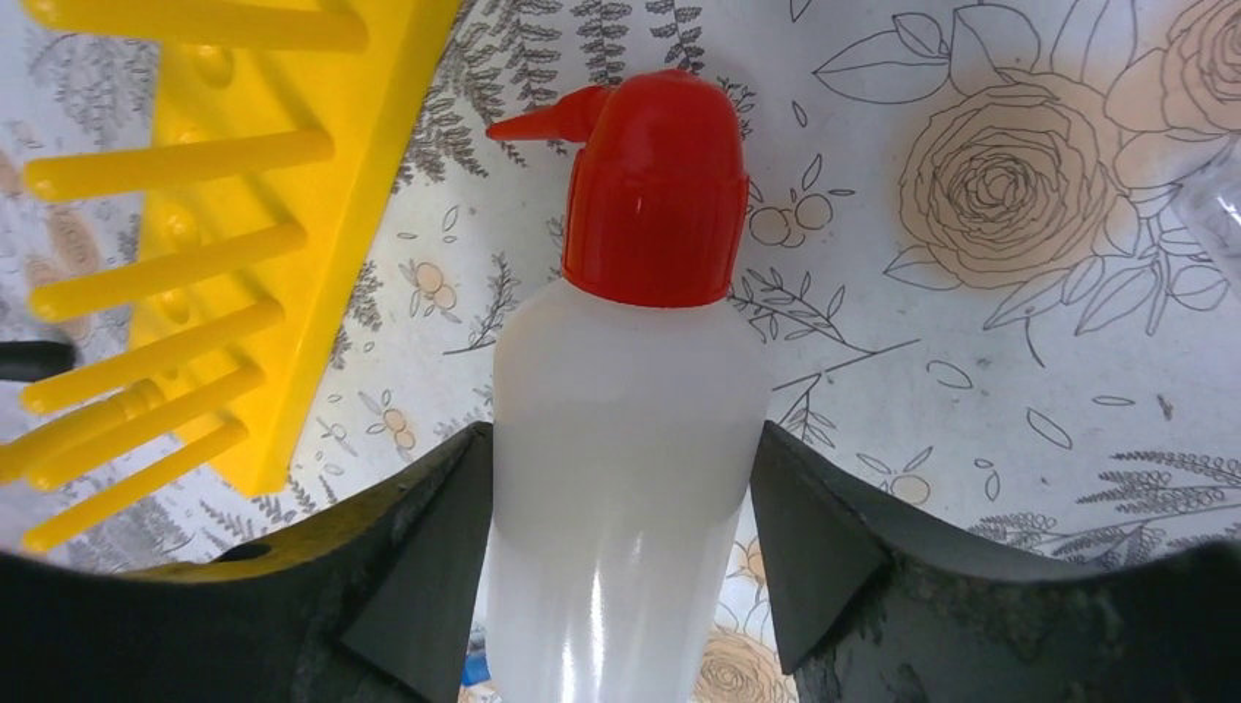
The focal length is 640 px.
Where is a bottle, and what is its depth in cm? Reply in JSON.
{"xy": [630, 412], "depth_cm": 11.4}
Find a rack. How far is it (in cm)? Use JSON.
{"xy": [176, 220], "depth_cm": 20.7}
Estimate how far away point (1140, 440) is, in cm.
13.7
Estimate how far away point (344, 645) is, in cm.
7.0
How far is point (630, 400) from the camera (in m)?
0.113
